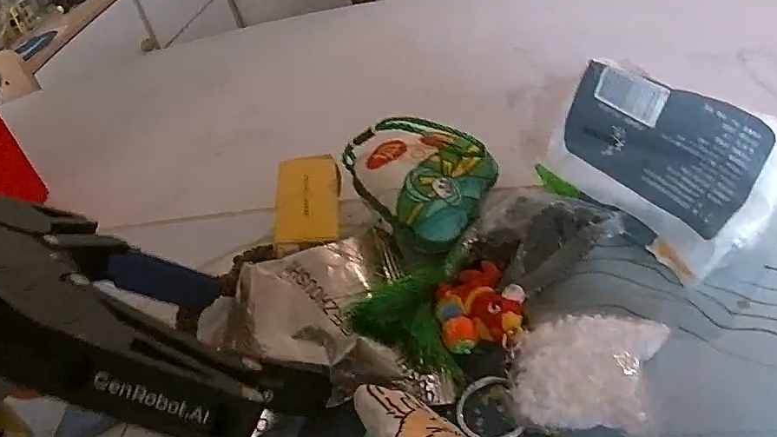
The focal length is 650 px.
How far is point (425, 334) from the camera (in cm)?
26.5
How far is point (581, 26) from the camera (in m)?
0.44
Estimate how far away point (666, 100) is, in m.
0.26
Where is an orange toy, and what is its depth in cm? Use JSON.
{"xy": [474, 311], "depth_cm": 25.9}
